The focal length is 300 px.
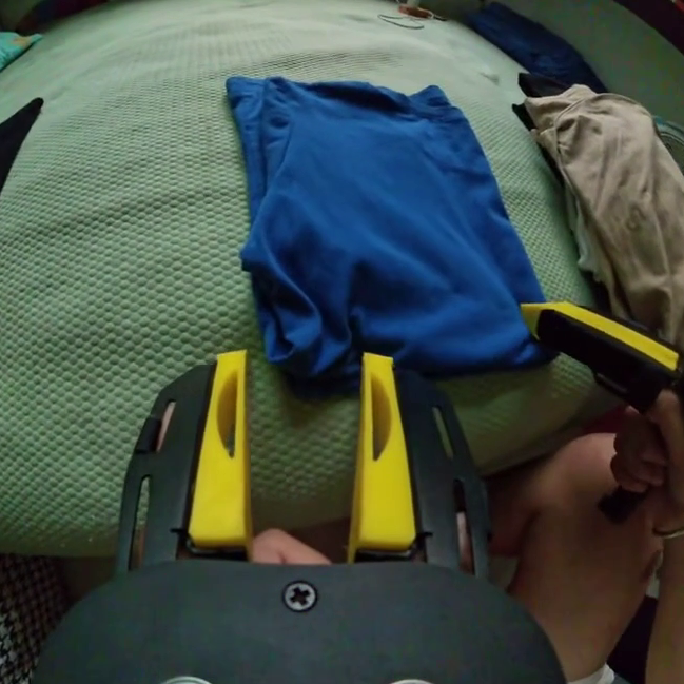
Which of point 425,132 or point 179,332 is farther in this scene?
point 425,132

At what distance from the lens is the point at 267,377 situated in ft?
0.695

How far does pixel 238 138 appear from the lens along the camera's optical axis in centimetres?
26.9

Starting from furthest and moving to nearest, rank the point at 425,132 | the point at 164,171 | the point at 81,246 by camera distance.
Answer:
the point at 425,132 → the point at 164,171 → the point at 81,246

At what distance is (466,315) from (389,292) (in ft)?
0.244

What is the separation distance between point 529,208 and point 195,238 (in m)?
0.415

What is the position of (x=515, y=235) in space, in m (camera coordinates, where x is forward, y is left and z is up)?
(0.300, -0.200, 0.124)

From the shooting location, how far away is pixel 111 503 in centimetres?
15.9

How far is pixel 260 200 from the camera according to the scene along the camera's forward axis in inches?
9.46

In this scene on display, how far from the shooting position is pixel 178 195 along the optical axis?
0.232 meters

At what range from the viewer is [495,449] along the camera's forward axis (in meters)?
0.279

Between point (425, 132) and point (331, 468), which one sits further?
point (425, 132)

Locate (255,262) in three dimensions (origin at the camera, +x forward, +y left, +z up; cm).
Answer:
(20.0, 6.0, 5.7)

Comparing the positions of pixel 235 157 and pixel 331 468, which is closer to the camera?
pixel 331 468

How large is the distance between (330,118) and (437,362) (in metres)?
0.286

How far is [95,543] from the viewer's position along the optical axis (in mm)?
155

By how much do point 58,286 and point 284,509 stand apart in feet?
0.915

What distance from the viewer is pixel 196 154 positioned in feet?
0.821

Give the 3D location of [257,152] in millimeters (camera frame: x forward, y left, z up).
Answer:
(248, 76, 187)

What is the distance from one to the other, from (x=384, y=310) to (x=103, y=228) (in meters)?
0.264

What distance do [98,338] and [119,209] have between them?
12.9 cm

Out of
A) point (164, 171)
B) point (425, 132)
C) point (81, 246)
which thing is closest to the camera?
point (81, 246)

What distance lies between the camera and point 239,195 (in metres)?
0.251
